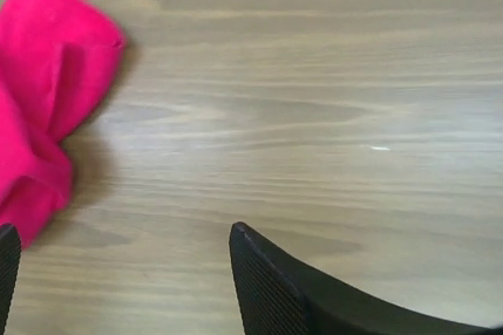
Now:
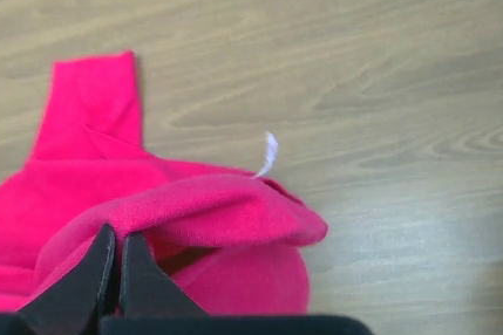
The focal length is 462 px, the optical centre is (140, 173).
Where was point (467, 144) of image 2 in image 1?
out of view
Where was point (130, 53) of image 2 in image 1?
out of view
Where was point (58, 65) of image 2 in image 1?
out of view
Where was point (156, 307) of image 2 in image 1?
on the gripper
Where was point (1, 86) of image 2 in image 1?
out of view
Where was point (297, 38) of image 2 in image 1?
out of view
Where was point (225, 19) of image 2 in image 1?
out of view
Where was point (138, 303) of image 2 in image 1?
on the gripper
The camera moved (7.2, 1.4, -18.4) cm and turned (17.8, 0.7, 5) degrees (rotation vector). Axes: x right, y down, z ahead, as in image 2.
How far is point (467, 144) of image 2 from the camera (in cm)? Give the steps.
Same point in image 1: out of view, so can't triangulate
Estimated depth ≈ 36.2 cm
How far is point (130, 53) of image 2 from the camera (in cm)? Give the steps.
Same point in image 1: out of view, so can't triangulate
Estimated depth ≈ 47.8 cm
